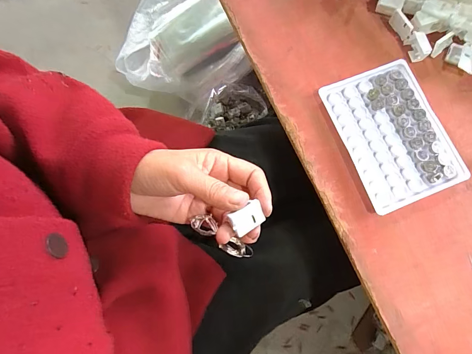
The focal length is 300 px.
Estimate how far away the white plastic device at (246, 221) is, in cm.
24.0
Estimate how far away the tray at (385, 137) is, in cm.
28.6
